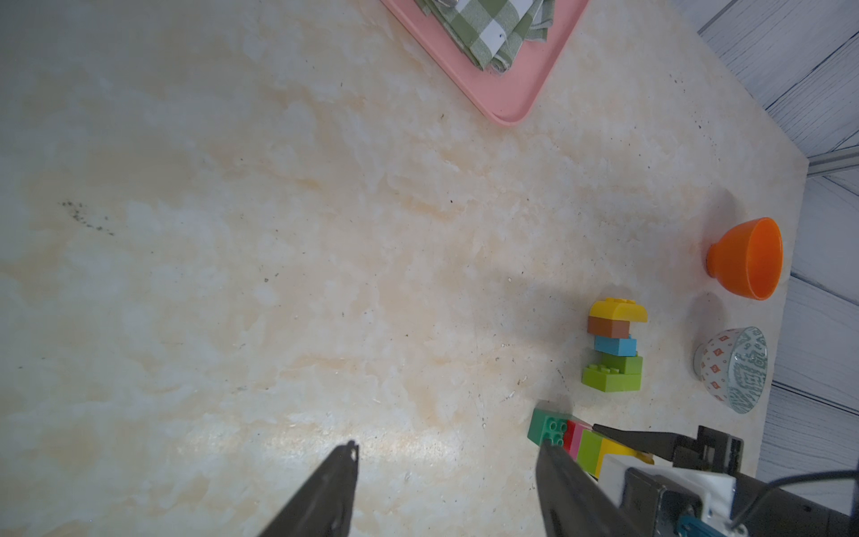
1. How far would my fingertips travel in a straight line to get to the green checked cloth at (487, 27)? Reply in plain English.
Distance from the fingertips to the green checked cloth: 31.5 centimeters.
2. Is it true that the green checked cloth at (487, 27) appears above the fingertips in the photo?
Yes.
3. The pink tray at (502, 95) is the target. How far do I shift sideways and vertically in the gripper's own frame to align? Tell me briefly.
Go 6.0 centimeters right and 10.9 centimeters up.
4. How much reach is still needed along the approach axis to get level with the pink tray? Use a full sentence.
Along the gripper's pointing direction, the pink tray lies ahead of the fingertips by 27.1 centimeters.
